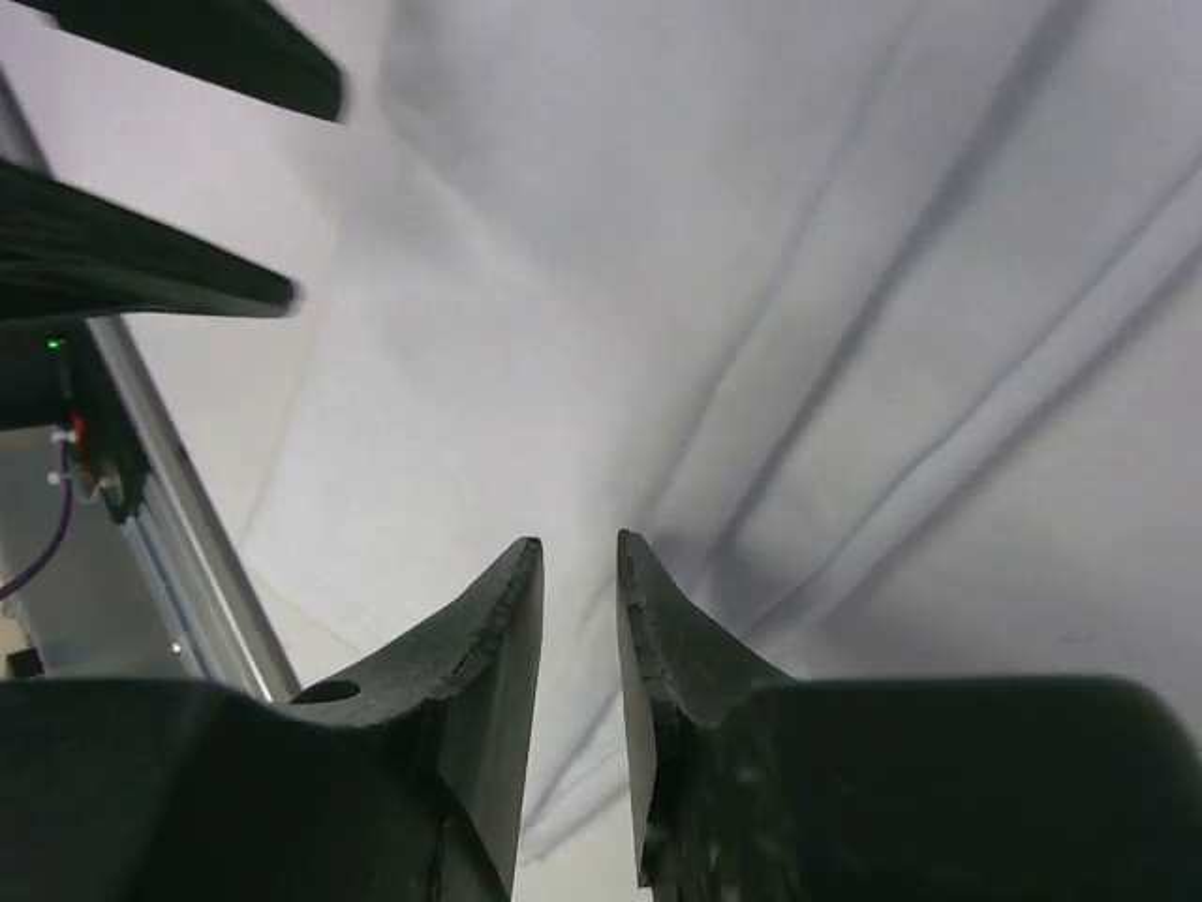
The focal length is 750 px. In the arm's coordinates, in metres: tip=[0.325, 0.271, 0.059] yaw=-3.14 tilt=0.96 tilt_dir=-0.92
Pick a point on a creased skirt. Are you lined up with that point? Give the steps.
Creased skirt: pixel (789, 280)
Going straight down, the gripper lands at: (656, 526)
Error right in the picture ≈ 0.033 m
Error up in the picture ≈ 0.053 m
Picture right, in the arm's axes = (cos(yaw), sin(yaw)) = (cos(-3.14), sin(-3.14)) = (-1.000, -0.002)
Picture up, in the arm's axes = (-sin(yaw), cos(yaw)) = (0.002, -1.000)
Move = error right × picture right + error up × picture up = 0.033 × (-1.000, -0.002) + 0.053 × (0.002, -1.000) = (-0.033, -0.053) m
Goal = tip + move = (0.325, 0.271) + (-0.033, -0.053) = (0.292, 0.218) m
Distance to move = √((-0.033)² + (-0.053)²) = 0.062 m
Lined up (within 0.02 m)? 0.062 ≥ 0.02, so no
